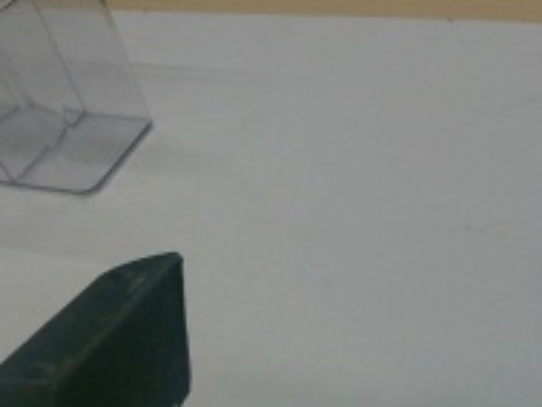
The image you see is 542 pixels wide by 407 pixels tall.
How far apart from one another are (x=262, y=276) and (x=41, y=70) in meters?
0.119

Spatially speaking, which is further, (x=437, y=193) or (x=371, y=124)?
(x=371, y=124)

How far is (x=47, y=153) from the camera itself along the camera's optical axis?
0.283 metres

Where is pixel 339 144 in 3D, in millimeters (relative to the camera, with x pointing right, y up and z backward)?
(32, 27, -288)

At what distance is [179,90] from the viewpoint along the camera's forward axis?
34.9cm

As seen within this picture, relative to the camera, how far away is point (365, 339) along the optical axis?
20.7cm

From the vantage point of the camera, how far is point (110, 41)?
295 millimetres

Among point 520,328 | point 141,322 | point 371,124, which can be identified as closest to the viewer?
point 141,322

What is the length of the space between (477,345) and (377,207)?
7.7cm

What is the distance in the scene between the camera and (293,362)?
0.206 metres

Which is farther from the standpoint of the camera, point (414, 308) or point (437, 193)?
point (437, 193)

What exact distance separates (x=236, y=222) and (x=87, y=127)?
0.083 m

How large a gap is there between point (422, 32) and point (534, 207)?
15.0 centimetres

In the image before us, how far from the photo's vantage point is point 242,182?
28.2cm

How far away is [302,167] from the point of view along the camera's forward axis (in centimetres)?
28.0

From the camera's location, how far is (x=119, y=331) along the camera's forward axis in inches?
3.03

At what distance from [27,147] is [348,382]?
0.174m

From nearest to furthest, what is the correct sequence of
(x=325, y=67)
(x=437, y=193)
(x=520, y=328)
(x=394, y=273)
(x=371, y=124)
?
(x=520, y=328), (x=394, y=273), (x=437, y=193), (x=371, y=124), (x=325, y=67)

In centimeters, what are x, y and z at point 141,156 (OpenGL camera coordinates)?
(-6.0, 2.2, -31.1)

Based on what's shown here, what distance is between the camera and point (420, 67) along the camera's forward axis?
0.323 m

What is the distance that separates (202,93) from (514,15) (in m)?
0.207

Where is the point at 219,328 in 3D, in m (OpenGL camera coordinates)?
(-0.018, -0.044, -0.223)

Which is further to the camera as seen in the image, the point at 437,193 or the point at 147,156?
the point at 147,156
